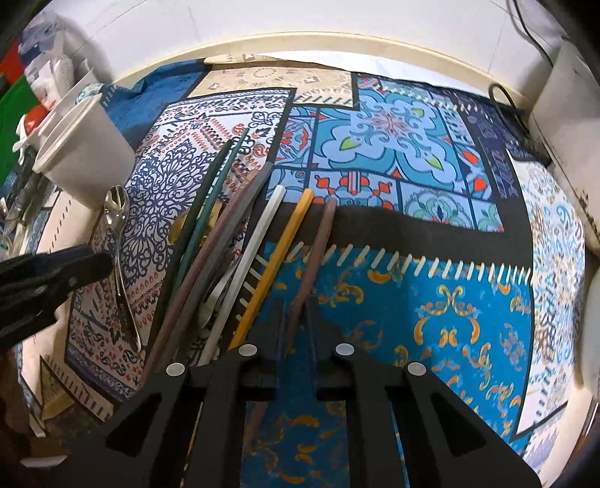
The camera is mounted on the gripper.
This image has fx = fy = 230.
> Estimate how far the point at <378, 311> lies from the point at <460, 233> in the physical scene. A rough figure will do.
Approximately 3 inches
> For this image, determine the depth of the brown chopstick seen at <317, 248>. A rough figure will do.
Approximately 5 inches
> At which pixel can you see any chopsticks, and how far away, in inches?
<225, 232>, 5 inches
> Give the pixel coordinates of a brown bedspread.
Can't see any brown bedspread
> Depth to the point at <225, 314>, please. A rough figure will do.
Approximately 5 inches
